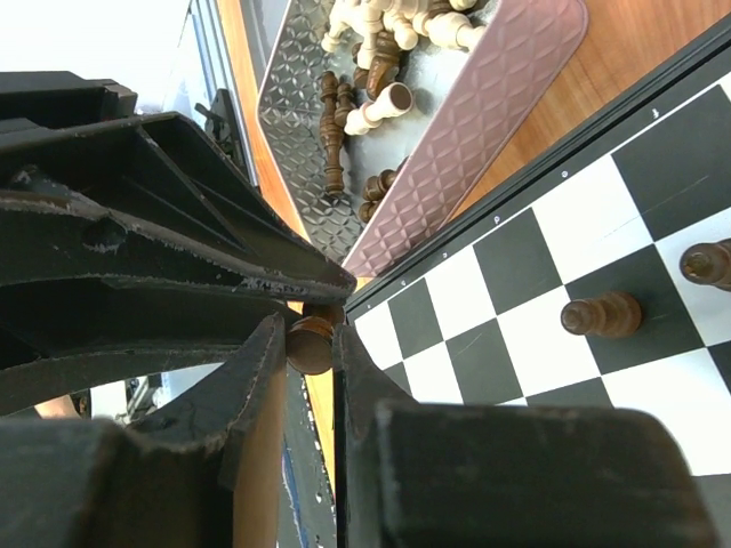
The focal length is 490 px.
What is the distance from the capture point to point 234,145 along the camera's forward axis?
0.52 meters

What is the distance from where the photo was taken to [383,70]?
0.940 feet

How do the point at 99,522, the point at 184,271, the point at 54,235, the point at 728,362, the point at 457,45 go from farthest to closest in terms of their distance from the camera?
the point at 457,45 > the point at 728,362 > the point at 184,271 > the point at 54,235 > the point at 99,522

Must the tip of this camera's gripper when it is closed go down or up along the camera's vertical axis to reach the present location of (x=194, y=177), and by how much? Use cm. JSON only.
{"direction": "up", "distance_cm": 4.8}

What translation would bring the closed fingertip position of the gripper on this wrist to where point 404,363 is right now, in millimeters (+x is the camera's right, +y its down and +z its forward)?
(38, 32, 124)

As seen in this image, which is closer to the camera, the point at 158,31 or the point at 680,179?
the point at 680,179

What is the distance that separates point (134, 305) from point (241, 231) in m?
0.04

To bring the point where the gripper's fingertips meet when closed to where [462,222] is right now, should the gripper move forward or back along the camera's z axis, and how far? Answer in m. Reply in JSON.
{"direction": "forward", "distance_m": 0.086}

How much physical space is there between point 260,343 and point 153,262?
3.2cm

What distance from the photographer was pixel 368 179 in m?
0.30

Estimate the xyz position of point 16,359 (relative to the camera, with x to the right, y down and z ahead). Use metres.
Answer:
(-0.084, 0.020, 0.111)

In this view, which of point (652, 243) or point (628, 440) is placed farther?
point (652, 243)

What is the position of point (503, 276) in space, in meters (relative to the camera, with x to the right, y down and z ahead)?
(0.059, 0.001, 0.217)

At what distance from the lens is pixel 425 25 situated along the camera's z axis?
0.852 ft

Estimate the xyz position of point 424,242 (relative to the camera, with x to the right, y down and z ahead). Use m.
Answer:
(0.030, -0.016, 0.256)

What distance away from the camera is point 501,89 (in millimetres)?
209

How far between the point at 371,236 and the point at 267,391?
6.61 inches

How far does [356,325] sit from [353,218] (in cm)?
7.4

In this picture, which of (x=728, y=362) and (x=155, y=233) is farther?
(x=728, y=362)

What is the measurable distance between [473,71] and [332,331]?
0.12 metres

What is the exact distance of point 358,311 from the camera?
30.8cm

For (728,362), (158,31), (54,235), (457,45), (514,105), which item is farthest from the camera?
(158,31)

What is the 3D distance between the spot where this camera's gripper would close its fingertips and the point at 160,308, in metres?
0.05

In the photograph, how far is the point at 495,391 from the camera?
0.22 m

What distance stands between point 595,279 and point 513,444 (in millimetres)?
166

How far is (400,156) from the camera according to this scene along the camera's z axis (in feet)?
0.99

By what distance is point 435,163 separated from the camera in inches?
9.02
